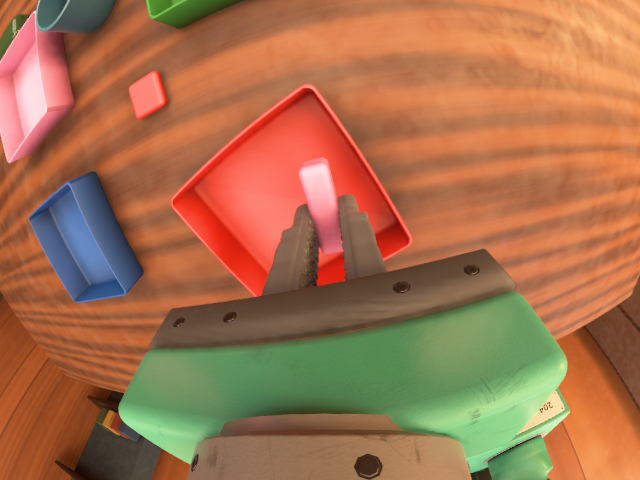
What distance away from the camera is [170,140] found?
0.757 ft

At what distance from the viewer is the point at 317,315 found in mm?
67

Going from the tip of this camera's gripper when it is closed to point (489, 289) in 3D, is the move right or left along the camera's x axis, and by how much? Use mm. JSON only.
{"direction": "right", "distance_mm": 36}

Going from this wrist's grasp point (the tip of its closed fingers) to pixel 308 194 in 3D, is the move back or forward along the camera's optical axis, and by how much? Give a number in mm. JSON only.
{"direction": "back", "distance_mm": 31}

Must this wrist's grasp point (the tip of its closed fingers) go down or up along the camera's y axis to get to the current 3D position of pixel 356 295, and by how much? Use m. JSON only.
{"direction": "down", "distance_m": 0.032}

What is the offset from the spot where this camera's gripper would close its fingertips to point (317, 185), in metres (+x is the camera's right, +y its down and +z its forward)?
(-0.007, -0.014, -0.034)

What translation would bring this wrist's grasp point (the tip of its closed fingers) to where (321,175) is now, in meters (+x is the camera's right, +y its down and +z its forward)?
(-0.005, -0.019, -0.037)

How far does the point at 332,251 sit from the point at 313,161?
0.058 m

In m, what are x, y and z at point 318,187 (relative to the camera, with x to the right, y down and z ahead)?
(-0.001, -0.030, 0.151)

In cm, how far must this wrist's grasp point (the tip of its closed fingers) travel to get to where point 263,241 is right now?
11.8

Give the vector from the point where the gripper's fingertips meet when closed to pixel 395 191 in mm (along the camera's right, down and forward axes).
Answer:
(69, -31, 69)

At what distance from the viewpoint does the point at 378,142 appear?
231 mm

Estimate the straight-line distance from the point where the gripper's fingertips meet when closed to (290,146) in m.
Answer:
0.090

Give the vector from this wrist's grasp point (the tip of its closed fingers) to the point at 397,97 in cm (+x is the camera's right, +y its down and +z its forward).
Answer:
(6.5, -11.2, 2.5)

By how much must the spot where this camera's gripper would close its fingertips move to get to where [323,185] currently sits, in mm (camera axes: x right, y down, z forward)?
(-4, -14, -34)

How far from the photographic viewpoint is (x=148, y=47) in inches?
7.10

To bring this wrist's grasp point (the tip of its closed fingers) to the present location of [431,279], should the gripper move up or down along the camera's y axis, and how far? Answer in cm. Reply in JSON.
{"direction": "down", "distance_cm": 2.8}

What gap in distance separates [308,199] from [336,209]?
0.018m

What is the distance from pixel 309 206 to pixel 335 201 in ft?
0.052

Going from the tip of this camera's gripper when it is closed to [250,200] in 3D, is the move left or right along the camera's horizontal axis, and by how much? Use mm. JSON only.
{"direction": "left", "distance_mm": 76}
